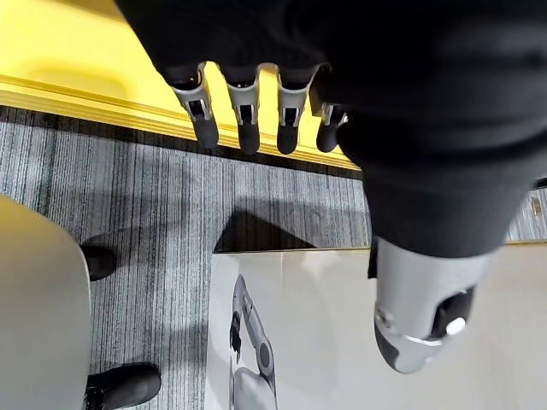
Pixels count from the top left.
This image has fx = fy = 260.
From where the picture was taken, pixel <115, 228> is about 19.3in away.
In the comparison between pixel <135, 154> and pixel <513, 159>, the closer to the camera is pixel <513, 159>.
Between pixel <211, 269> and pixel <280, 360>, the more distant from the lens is pixel <211, 269>.
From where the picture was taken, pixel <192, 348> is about 20.1in away.
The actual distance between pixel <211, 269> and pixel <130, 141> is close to 12.3in.
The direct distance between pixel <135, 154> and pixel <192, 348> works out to 16.1in.
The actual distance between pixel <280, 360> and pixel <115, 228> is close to 15.8in.
